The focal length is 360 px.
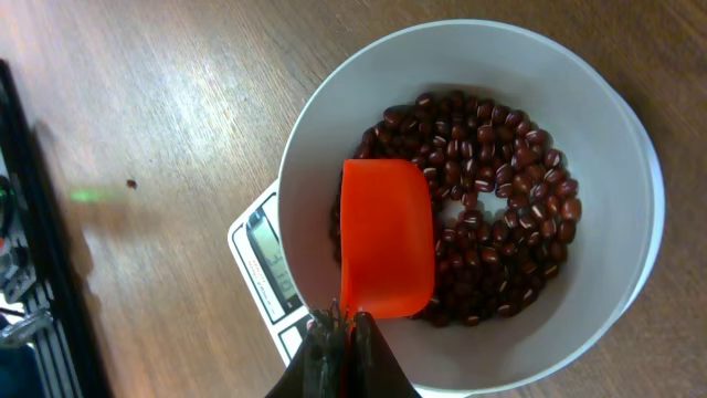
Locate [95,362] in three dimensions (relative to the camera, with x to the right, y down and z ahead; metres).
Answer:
(-0.246, 0.158, 0.343)

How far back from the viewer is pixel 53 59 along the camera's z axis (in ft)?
1.286

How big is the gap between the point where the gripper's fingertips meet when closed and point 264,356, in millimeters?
186

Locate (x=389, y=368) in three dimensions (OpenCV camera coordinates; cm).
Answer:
(0.7, 3.0, 6.3)

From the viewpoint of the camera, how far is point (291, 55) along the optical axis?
0.250 m

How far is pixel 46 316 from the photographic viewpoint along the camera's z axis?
339 mm

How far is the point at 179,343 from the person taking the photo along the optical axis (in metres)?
0.292

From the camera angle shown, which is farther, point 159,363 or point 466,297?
point 159,363

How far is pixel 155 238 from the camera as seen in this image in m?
0.308

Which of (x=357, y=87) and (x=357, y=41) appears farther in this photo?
(x=357, y=41)

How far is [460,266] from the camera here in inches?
6.54

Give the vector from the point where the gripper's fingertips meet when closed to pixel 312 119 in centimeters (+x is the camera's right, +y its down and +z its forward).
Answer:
(-1.5, -6.6, 5.0)

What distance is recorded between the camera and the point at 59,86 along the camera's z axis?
386mm

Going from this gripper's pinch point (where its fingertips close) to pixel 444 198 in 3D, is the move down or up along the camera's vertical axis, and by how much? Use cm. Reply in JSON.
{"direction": "up", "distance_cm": 3.5}

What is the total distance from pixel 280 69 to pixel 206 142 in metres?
0.086

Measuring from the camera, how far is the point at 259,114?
10.27 inches

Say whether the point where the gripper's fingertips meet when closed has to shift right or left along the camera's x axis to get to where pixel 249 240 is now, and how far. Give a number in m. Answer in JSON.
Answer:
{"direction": "left", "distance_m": 0.067}

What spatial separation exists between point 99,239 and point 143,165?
0.308 ft

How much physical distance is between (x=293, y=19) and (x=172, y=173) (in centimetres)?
15.9

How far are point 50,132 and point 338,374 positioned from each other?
47.2cm

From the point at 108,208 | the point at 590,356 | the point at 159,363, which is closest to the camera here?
the point at 590,356

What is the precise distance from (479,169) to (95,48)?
392 mm

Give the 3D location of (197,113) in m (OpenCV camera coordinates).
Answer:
(-0.124, -0.068, 0.289)

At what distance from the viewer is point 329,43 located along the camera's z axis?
0.236 meters

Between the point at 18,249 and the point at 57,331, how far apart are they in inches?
3.76

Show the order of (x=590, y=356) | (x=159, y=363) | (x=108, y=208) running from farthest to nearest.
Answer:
(x=108, y=208), (x=159, y=363), (x=590, y=356)

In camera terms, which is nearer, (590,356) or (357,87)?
(357,87)
